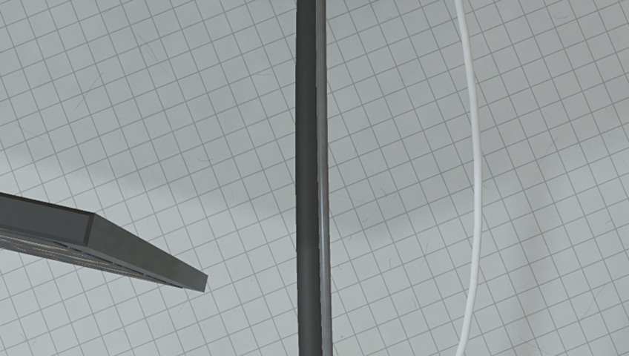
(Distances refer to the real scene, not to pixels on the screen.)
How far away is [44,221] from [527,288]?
1.727 feet

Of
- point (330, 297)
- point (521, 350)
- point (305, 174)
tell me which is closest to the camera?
point (330, 297)

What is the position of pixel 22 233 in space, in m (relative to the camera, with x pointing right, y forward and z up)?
(-0.067, 0.367, -0.013)

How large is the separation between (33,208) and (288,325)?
500 mm

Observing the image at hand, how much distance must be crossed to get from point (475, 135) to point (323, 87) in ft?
0.223

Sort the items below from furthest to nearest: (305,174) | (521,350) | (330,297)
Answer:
(521,350), (305,174), (330,297)

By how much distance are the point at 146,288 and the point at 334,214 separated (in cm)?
10.8

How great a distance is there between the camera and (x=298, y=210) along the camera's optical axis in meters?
0.675

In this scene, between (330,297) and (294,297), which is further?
(294,297)

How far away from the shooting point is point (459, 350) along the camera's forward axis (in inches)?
25.83

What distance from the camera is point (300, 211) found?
673 millimetres

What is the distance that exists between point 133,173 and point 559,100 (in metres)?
0.234

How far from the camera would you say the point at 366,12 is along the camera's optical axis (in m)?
0.868

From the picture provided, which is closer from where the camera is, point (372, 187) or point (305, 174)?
point (305, 174)

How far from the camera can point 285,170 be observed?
0.860m

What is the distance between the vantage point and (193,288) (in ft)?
2.149

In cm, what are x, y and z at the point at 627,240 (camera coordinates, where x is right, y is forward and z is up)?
(16.8, 85.5, -3.4)

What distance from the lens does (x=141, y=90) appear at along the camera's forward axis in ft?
2.836

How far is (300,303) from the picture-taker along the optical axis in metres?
0.673

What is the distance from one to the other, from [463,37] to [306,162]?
9.4 cm

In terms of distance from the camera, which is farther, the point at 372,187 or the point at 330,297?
the point at 372,187

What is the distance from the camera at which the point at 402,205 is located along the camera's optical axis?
33.76 inches

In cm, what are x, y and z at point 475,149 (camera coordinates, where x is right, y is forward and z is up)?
(6.3, 62.3, 1.1)
